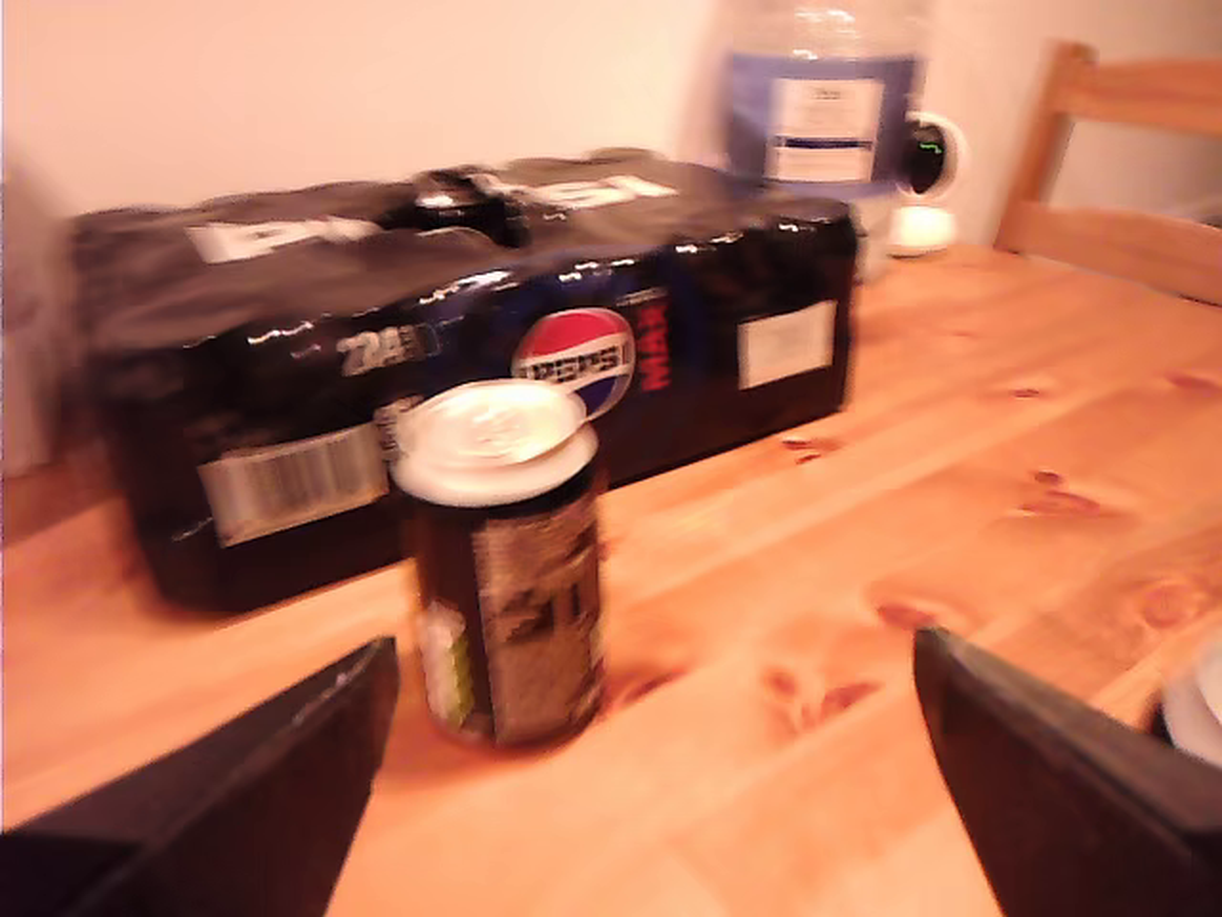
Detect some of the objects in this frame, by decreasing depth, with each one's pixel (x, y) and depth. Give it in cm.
- white round object: [917, 230]; 78.3 cm
- wooden chair: [1177, 256]; 77.2 cm
- white round camera: [936, 149]; 76.1 cm
- large plastic water bottle: [820, 94]; 64.2 cm
- black Pepsi multipack: [254, 362]; 33.6 cm
- white round object: [514, 440]; 26.0 cm
- black soda can: [503, 480]; 25.1 cm

